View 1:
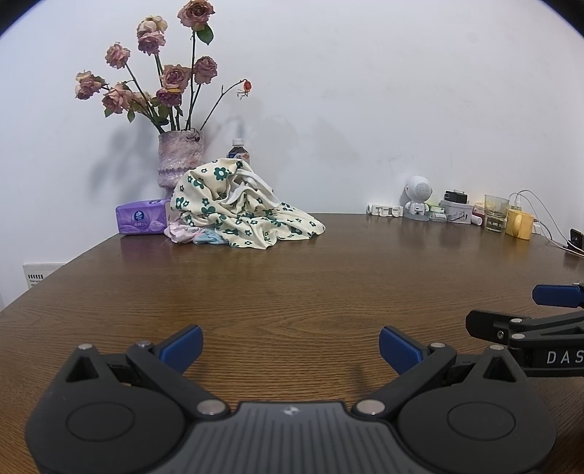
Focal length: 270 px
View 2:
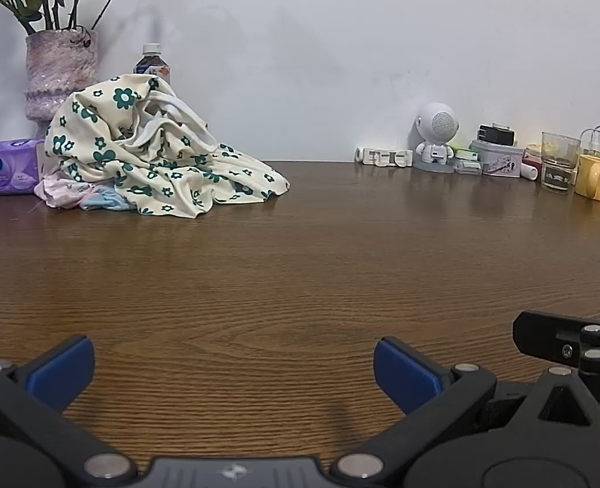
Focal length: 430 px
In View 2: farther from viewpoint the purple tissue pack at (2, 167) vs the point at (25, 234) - the purple tissue pack at (2, 167)
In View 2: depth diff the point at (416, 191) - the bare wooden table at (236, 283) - 316 mm
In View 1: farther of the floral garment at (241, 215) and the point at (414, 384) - the floral garment at (241, 215)
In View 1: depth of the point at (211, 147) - 714 mm
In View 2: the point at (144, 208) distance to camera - 441 mm
